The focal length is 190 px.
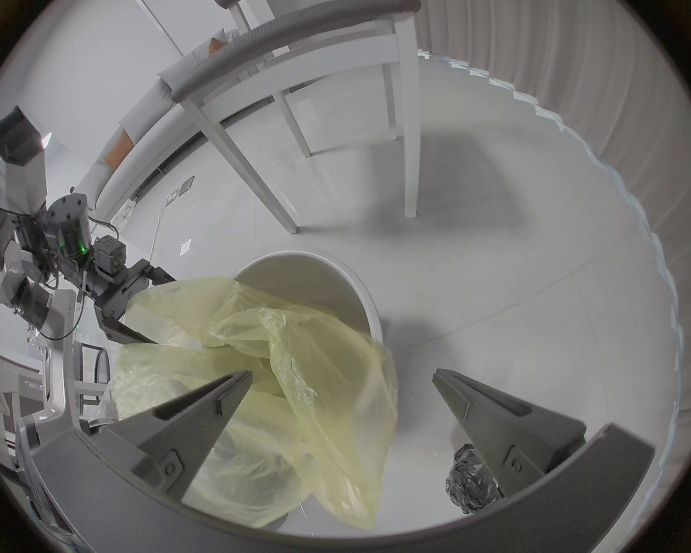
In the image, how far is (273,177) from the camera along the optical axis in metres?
0.700

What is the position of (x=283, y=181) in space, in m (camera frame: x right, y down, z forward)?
(-0.230, -0.358, 0.667)

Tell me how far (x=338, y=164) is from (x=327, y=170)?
44 mm

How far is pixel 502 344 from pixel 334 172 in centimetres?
67.2

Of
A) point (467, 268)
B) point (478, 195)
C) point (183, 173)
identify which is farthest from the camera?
point (183, 173)

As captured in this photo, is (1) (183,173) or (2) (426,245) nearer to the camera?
(2) (426,245)

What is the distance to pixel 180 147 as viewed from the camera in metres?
1.216

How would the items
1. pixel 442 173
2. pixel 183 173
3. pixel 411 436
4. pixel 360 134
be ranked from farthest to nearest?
pixel 183 173 > pixel 360 134 > pixel 442 173 > pixel 411 436

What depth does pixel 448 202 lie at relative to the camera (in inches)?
18.21

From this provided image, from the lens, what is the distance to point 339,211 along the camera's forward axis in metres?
0.541

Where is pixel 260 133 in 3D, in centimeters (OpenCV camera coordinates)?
(-49.4, -84.1, 92.9)

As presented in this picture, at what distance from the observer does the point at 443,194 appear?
47.5 cm

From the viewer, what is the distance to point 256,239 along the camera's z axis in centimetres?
59.0

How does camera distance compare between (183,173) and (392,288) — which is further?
(183,173)

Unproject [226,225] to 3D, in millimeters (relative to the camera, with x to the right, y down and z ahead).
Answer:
(-463, -198, 669)

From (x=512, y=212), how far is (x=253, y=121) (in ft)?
5.208

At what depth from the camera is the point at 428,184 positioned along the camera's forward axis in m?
0.498

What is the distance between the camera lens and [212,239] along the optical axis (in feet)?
2.178

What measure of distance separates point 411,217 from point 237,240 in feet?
1.839

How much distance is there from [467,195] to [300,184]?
0.531m

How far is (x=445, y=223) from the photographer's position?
0.444 m

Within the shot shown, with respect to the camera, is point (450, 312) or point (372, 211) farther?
point (372, 211)

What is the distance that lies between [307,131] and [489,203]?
82.0 centimetres
